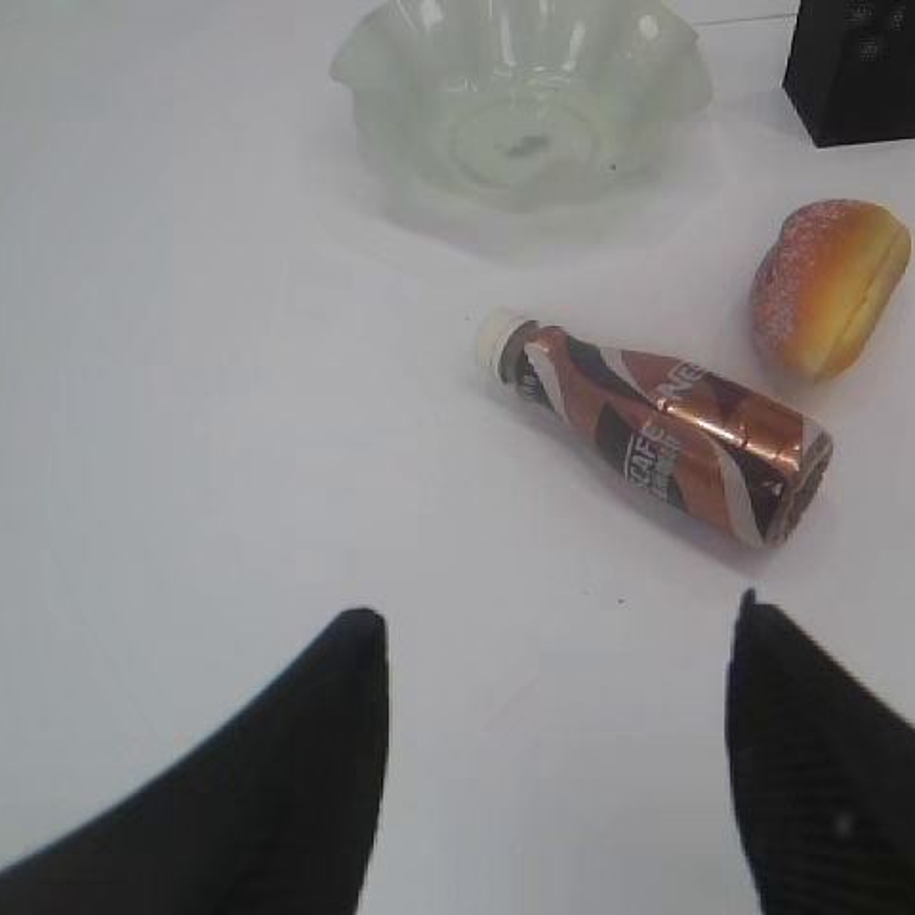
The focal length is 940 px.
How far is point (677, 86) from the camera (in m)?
0.554
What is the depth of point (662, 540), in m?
0.408
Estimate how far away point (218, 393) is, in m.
0.463
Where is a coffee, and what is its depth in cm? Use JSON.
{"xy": [673, 427], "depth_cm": 38.1}
